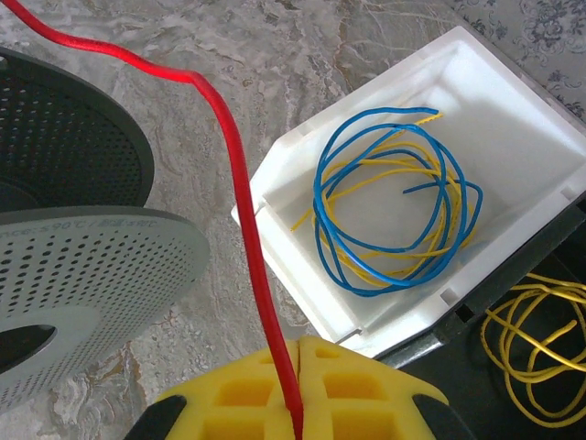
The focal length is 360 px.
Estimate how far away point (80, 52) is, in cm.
30.7
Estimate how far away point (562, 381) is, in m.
0.226
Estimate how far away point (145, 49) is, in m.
0.309
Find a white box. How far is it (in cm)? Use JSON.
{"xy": [514, 147], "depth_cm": 22.5}
